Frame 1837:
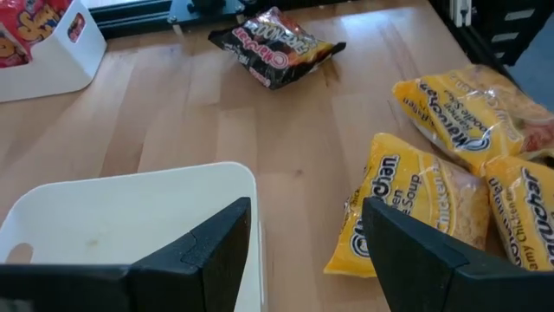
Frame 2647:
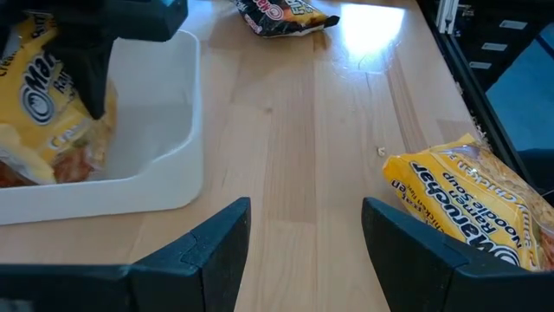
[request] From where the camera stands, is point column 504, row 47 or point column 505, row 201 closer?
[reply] Point column 505, row 201
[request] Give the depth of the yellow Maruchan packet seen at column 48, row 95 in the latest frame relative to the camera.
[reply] 18.1 centimeters
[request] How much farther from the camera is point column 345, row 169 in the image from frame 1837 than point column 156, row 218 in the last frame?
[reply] 6.8 centimeters
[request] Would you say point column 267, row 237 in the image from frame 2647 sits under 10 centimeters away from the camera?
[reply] No
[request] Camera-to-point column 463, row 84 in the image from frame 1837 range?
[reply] 27.5 centimeters
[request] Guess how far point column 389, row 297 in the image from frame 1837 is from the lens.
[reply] 8.4 centimeters
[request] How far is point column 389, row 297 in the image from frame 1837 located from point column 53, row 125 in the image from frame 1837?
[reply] 46.3 centimeters
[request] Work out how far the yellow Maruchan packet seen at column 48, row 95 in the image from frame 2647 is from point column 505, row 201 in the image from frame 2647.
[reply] 32.5 centimeters
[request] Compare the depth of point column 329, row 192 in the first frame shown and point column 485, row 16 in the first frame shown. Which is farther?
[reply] Point column 485, row 16 in the first frame shown
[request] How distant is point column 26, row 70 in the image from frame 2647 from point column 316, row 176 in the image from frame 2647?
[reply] 22.0 centimeters
